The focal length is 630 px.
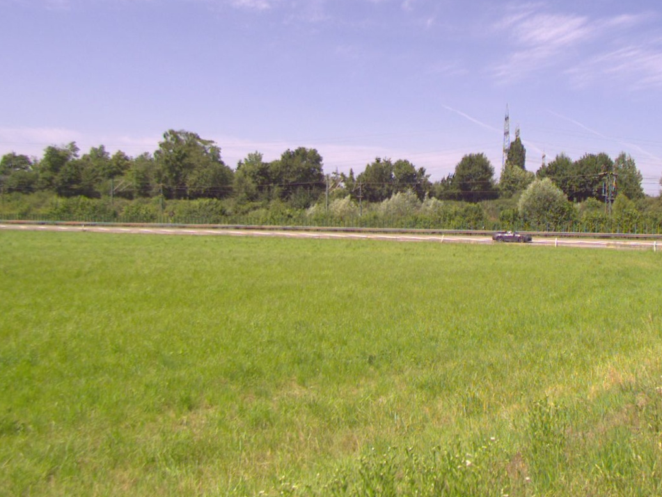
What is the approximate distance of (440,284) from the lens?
24.2 meters

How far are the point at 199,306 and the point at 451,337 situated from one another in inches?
331

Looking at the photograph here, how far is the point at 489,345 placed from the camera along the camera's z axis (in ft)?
41.8

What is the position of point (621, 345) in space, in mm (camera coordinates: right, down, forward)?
(5741, 1856, 11979)

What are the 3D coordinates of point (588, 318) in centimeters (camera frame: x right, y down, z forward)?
(675, 178, 1598)

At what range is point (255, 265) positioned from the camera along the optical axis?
1246 inches

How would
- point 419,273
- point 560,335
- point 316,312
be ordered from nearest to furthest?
point 560,335 < point 316,312 < point 419,273

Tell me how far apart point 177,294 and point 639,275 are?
20.3m

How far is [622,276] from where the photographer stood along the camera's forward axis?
89.0 ft

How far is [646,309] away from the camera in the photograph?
1776 cm

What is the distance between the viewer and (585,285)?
22011 millimetres

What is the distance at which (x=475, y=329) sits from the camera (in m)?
13.7

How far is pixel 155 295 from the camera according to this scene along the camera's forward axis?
67.3 ft

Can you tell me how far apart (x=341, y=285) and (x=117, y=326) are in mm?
9584

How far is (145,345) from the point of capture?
12.2 meters

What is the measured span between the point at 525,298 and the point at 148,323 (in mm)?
11006

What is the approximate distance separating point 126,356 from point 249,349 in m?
2.10

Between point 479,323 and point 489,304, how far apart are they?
3009 mm

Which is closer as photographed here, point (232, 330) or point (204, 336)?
point (204, 336)

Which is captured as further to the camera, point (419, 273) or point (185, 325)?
point (419, 273)

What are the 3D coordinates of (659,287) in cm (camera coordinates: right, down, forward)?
(1261, 144, 2307)

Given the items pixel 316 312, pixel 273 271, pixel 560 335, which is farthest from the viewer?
pixel 273 271

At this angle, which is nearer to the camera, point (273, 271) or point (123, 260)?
point (273, 271)
